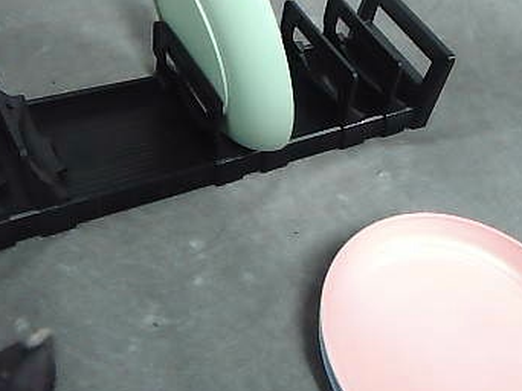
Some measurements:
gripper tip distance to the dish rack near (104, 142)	0.436 m
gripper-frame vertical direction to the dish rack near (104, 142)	down
